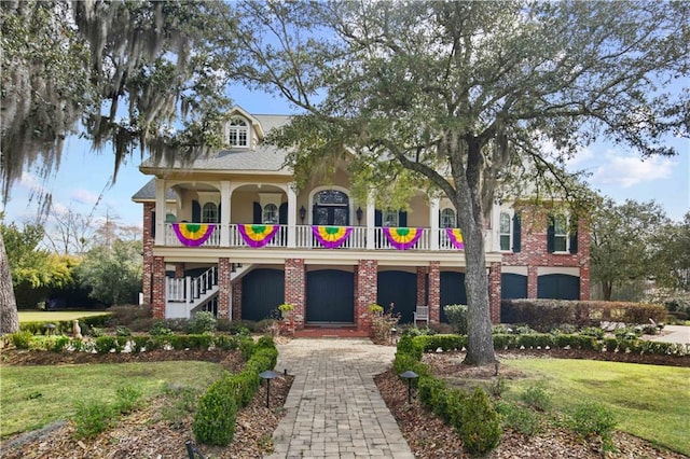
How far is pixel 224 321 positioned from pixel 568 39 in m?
12.3

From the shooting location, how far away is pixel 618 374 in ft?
30.5

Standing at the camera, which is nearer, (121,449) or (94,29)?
(121,449)

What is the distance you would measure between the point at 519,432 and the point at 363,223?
1255cm

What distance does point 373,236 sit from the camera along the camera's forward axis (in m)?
15.7

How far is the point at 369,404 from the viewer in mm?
6887

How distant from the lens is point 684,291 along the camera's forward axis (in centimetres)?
2588

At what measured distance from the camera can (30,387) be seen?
7.78m

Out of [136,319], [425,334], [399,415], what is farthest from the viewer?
[136,319]

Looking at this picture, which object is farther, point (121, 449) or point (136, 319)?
point (136, 319)

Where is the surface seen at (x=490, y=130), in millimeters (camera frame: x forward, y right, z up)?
(9336, 3104, 2112)

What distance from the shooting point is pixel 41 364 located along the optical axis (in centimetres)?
994

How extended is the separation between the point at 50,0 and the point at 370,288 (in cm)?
1160

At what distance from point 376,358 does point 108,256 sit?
717 inches

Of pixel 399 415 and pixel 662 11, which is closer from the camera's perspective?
pixel 399 415

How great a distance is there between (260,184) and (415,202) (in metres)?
6.34

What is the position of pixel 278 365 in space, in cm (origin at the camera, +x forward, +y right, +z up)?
(984, -150, -308)

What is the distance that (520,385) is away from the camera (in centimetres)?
786

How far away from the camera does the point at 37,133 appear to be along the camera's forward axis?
9.42 metres

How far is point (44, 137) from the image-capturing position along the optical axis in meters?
9.55

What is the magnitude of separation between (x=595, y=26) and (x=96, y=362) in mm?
12365

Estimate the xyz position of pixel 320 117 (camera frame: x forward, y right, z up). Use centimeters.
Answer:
(912, -51, 233)

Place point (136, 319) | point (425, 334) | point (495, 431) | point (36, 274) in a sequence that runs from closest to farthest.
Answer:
point (495, 431), point (425, 334), point (136, 319), point (36, 274)
